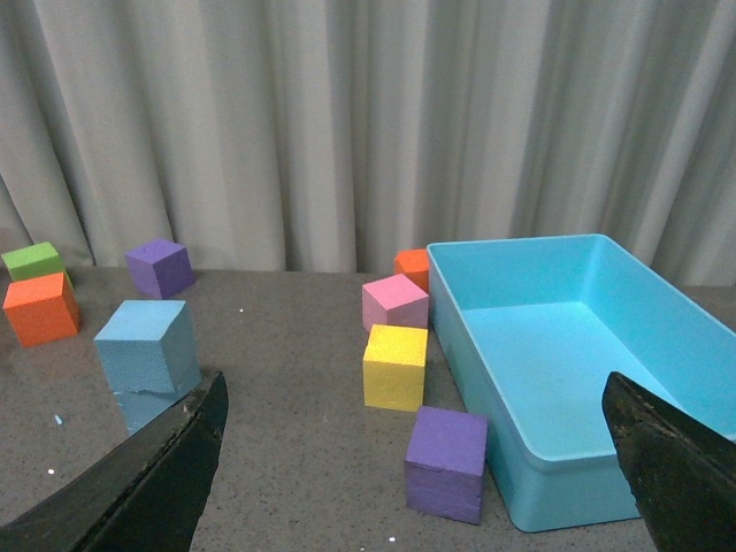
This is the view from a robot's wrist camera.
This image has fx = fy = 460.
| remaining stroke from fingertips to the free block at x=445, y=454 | 157 millimetres. |
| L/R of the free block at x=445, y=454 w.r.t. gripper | Right. |
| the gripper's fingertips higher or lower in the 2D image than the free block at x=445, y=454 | Higher. |
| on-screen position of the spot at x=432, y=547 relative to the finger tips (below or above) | Below. |
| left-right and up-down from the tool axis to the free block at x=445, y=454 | 50 millimetres to the right / 216 millimetres down. |
